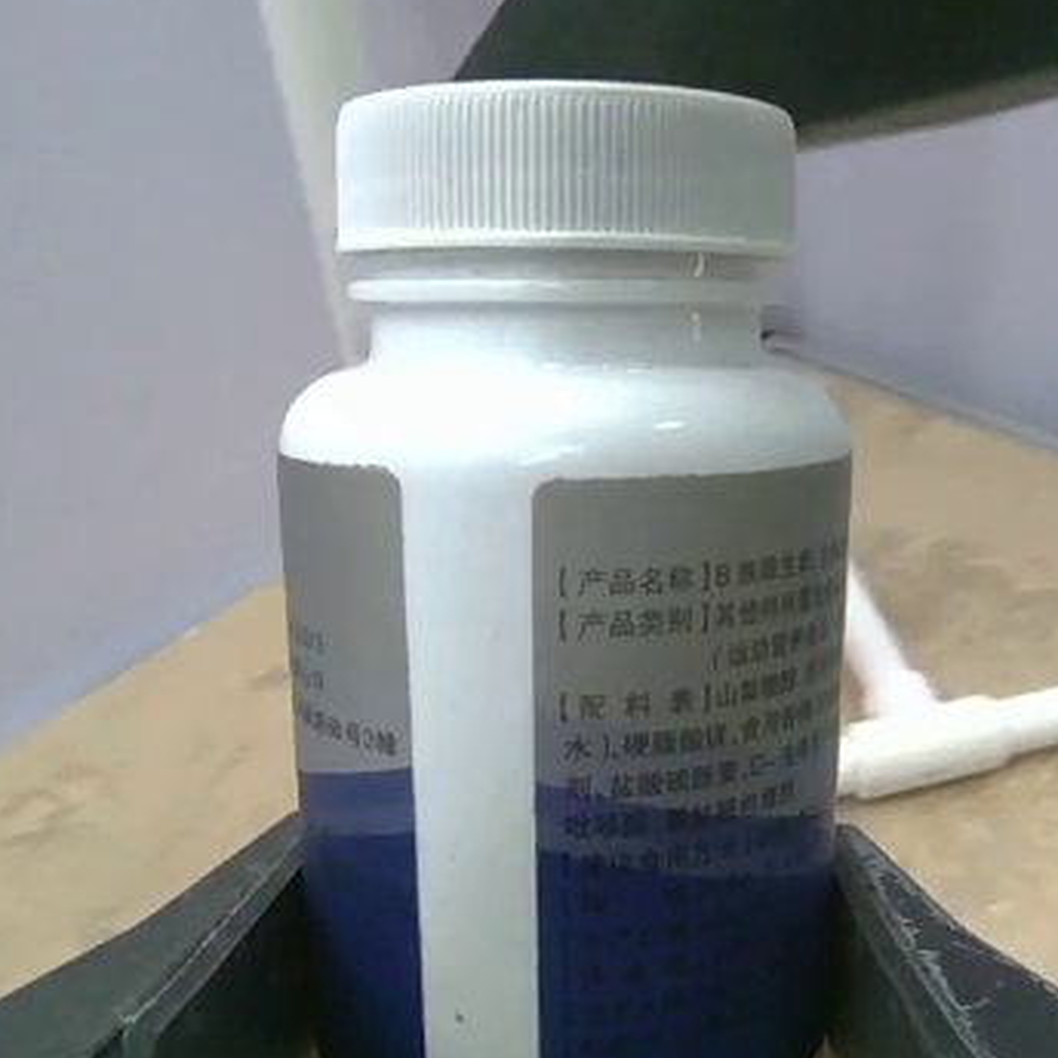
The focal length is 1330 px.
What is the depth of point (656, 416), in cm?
9.9
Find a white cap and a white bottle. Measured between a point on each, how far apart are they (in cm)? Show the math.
White cap: pixel (632, 167), depth ≈ 9.8 cm
White bottle: pixel (558, 469), depth ≈ 9.7 cm
Offset in the image plane ≈ 2.3 cm
Depth offset = 9.8 - 9.7 = 0.1 cm
Distance = sqrt(offset in the image plane^2 + depth offset^2) = sqrt(2.3^2 + 0.1^2) = 2.3 cm
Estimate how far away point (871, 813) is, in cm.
58.1
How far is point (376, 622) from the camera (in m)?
0.103
